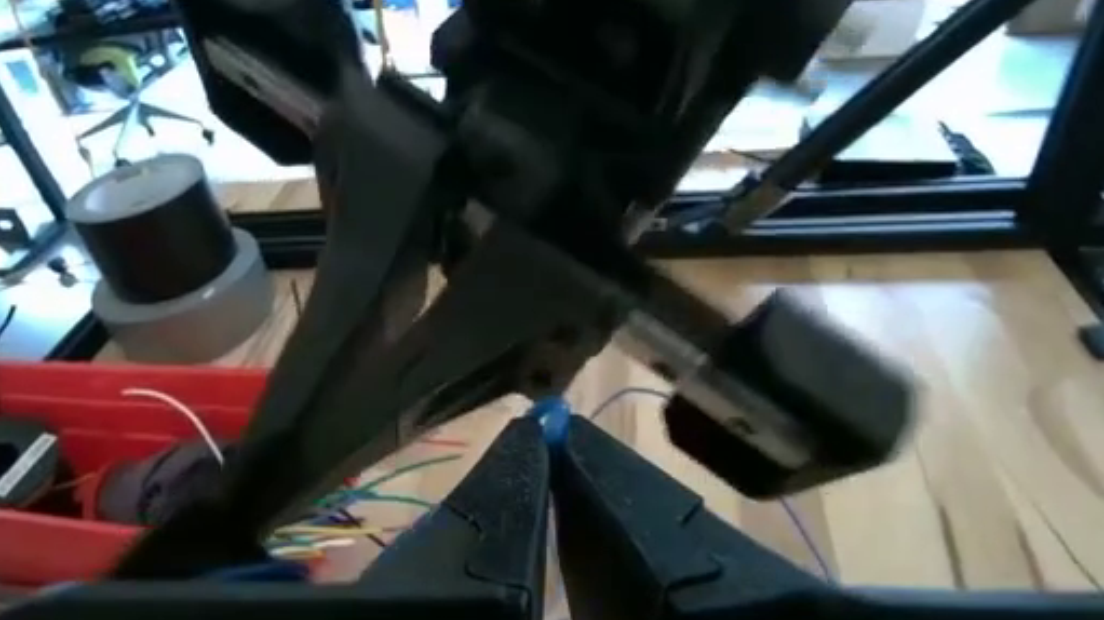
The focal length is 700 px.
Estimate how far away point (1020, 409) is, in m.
0.387
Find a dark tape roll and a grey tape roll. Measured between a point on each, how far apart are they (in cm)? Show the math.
Dark tape roll: pixel (145, 214), depth ≈ 49.4 cm
Grey tape roll: pixel (189, 329), depth ≈ 53.0 cm
Gap in the image plane ≈ 8.3 cm
Depth gap = 53.0 − 49.4 = 3.6 cm
Total distance = √(gap in the image plane² + depth gap²) = √(8.3² + 3.6²) = 9.0 cm
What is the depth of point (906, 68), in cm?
43.5
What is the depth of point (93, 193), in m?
0.531
